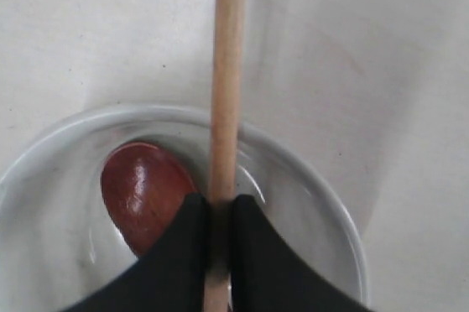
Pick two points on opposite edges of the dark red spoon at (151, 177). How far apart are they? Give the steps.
True size: about 3.6 cm
Endpoints: (112, 220), (173, 154)
Size in pixels = sqrt((173 - 112)^2 + (220 - 154)^2) = 90 px
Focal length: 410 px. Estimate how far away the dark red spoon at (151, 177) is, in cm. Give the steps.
Distance = focal length * true size / size in pixels = 410 * 3.6 / 90 = 16.4 cm
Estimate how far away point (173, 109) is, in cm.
11.7
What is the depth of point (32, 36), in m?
0.172
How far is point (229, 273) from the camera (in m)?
0.091
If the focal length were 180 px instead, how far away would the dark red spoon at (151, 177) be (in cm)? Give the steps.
Distance = focal length * true size / size in pixels = 180 * 3.6 / 90 = 7.2 cm
